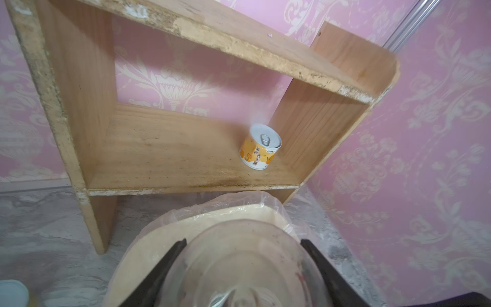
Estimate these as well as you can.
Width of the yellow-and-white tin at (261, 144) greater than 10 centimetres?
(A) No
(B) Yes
A
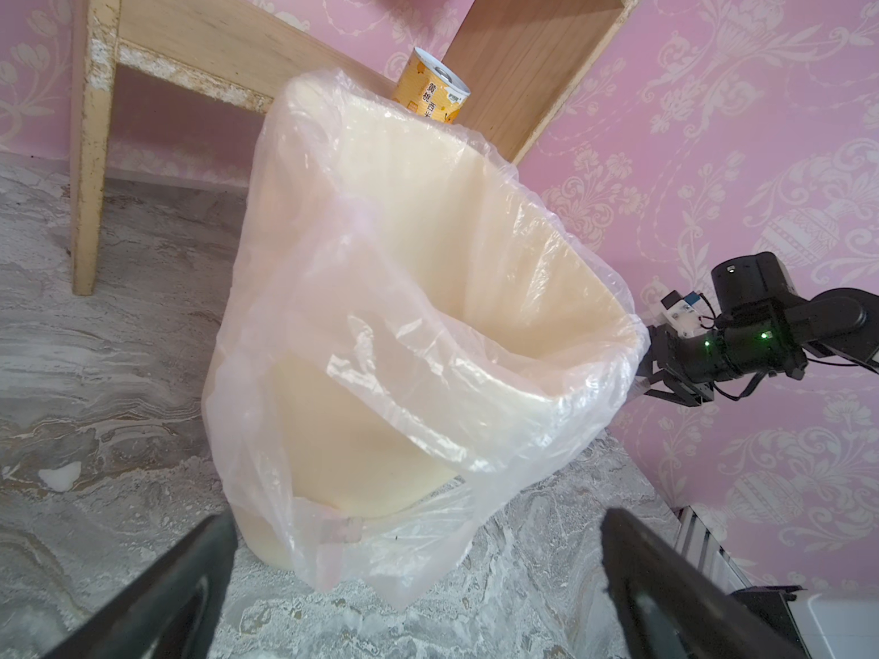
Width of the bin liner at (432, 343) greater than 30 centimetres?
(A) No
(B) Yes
A
